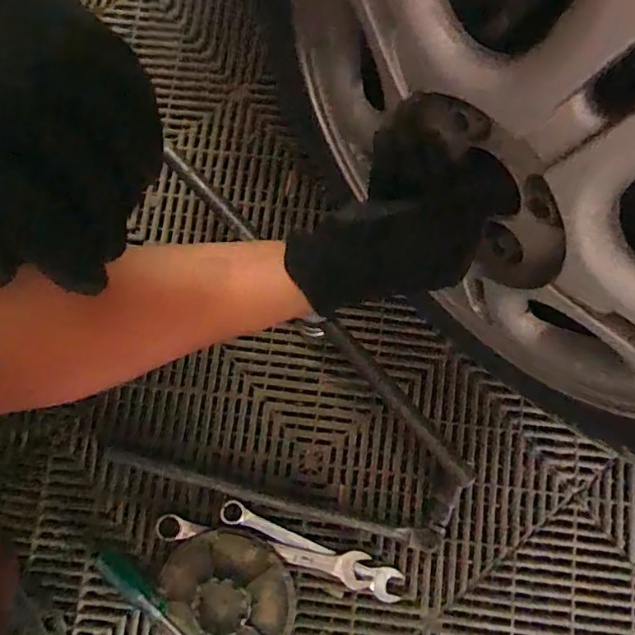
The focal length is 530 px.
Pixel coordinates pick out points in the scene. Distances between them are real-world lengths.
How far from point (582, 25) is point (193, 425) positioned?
494 millimetres

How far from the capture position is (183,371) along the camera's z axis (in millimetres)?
588

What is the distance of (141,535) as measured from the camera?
555 millimetres

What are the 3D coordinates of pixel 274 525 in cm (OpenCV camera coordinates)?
(-4.6, 21.9, 55.9)

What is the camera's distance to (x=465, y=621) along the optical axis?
0.542 meters

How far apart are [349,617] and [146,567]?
21.6 cm

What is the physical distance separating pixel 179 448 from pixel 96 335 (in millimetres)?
275

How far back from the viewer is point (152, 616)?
1.719 ft

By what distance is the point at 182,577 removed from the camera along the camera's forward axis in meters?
0.545

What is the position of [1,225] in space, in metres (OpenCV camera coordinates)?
(-0.125, -0.036, 0.210)

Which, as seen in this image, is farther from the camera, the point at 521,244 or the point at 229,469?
the point at 229,469

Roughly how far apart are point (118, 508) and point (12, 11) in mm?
496

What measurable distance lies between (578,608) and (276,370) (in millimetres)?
397

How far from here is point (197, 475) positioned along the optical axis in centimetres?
56.0

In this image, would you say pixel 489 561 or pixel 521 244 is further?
pixel 489 561

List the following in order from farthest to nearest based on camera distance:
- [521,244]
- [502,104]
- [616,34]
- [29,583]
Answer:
1. [29,583]
2. [521,244]
3. [502,104]
4. [616,34]

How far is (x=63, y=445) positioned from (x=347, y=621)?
35.1 cm

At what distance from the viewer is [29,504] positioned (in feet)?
1.834

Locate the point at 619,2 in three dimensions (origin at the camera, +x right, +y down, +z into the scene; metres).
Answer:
(0.114, -0.119, 0.199)

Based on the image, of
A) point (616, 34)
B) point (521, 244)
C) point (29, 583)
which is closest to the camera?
point (616, 34)

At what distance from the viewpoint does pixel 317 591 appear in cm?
55.2

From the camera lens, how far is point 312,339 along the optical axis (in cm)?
60.2

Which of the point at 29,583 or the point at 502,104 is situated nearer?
the point at 502,104
